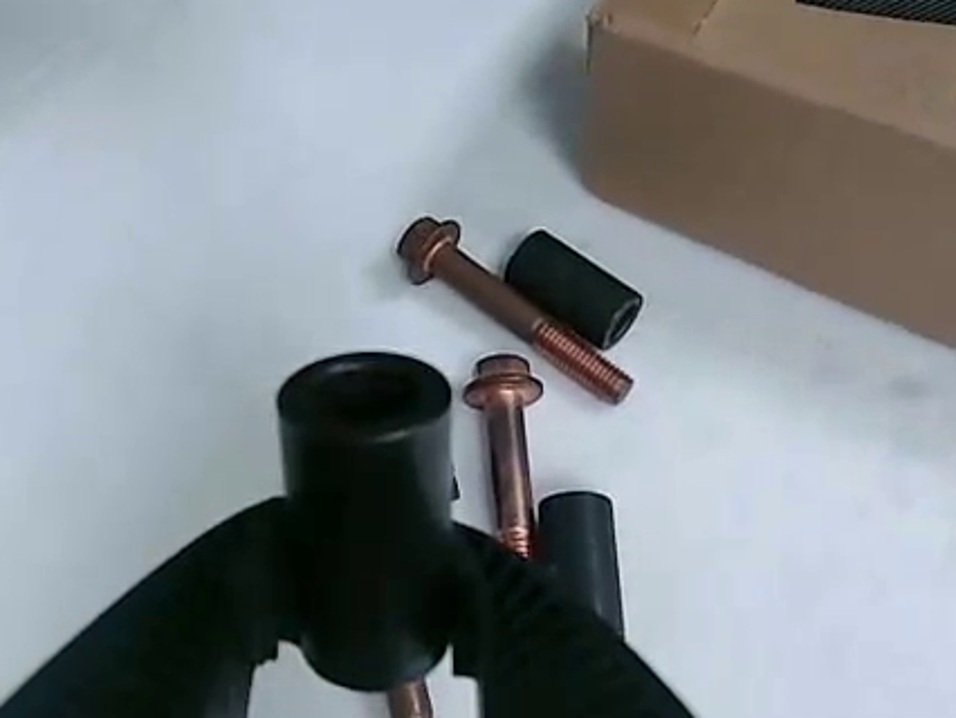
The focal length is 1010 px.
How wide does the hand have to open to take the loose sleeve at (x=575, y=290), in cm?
1.8cm
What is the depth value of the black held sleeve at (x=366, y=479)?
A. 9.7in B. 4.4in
B
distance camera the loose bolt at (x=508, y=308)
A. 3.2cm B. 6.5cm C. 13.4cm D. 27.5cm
D
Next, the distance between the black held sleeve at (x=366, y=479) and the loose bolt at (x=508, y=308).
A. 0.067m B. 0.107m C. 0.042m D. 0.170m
D
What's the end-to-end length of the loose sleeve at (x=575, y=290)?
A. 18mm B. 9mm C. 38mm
C
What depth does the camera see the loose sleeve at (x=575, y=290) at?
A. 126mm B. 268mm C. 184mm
B
